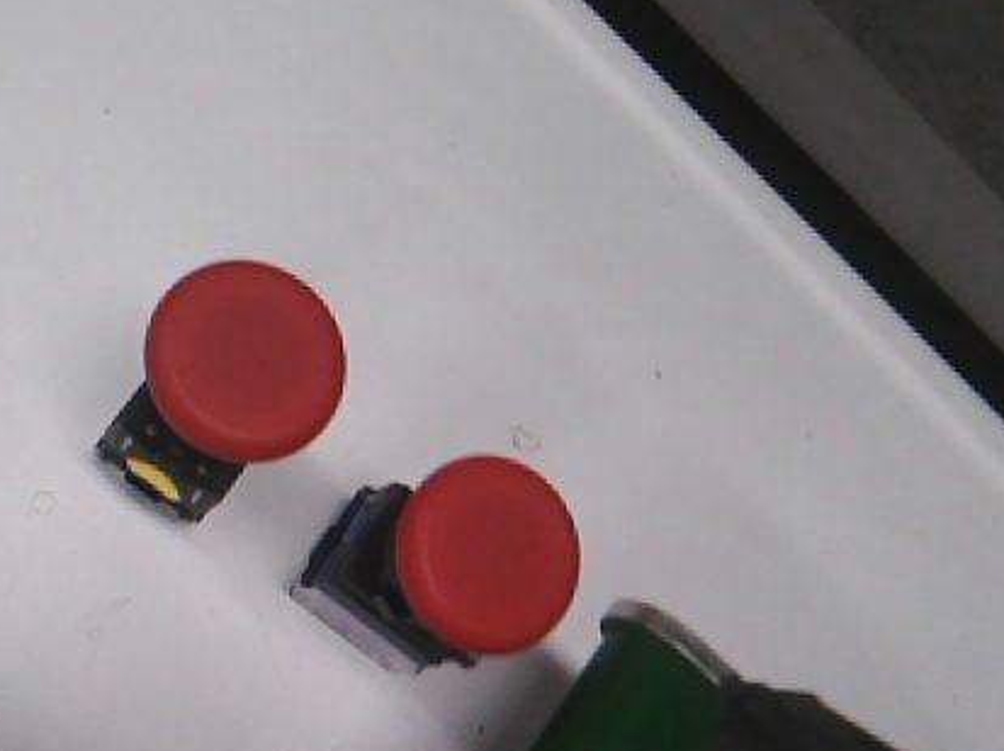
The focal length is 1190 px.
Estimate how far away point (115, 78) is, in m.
0.305
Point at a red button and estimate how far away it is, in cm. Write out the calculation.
Location: (244, 348)
Edges: (245, 261), (245, 460)
Size in the image = 460 - 261 = 199 px
True size ≈ 3.9 cm
Distance = focal length × true size / size in the image = 1190 × 3.9 / 199 = 23.3 cm
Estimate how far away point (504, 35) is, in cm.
34.5
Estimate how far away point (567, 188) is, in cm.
34.2
